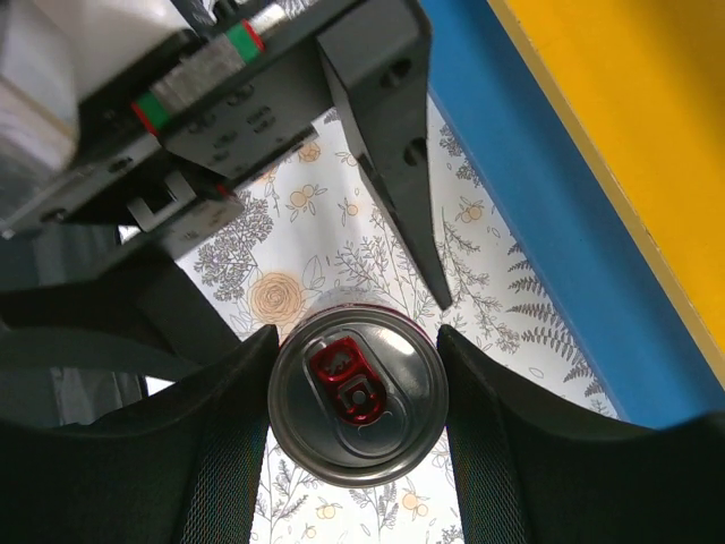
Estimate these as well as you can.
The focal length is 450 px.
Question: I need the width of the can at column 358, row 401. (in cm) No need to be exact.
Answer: 5 cm

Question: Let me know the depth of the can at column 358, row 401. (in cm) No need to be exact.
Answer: 12 cm

